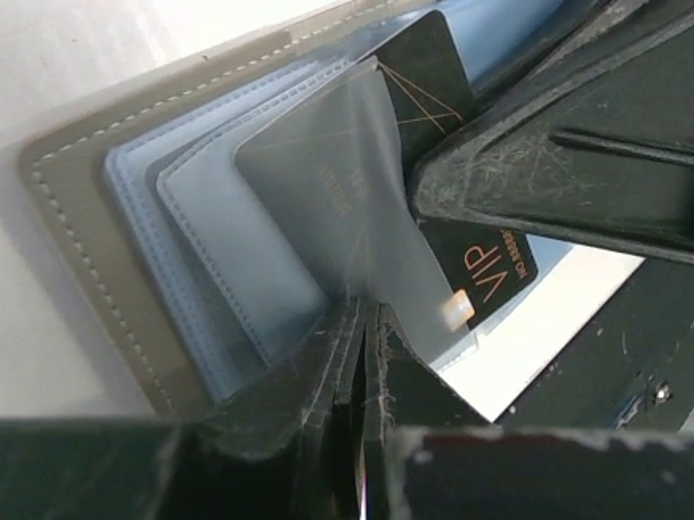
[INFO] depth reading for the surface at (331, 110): 13.0cm
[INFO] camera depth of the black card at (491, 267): 16.3cm
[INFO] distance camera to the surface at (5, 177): 10.5cm
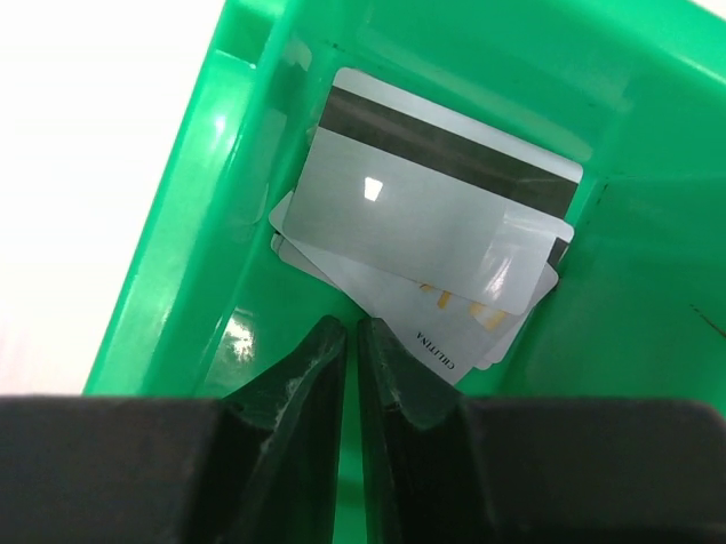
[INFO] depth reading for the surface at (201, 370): 14.4cm
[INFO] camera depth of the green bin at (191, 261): 9.0cm
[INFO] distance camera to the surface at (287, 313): 15.0cm
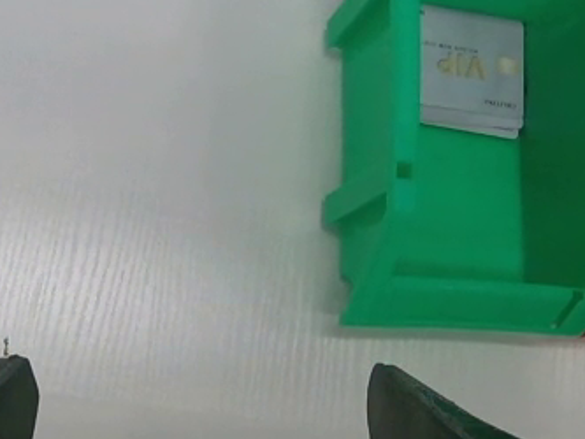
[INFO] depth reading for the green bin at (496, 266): 35.8cm
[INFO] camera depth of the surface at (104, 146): 31.3cm
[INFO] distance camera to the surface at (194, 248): 31.5cm
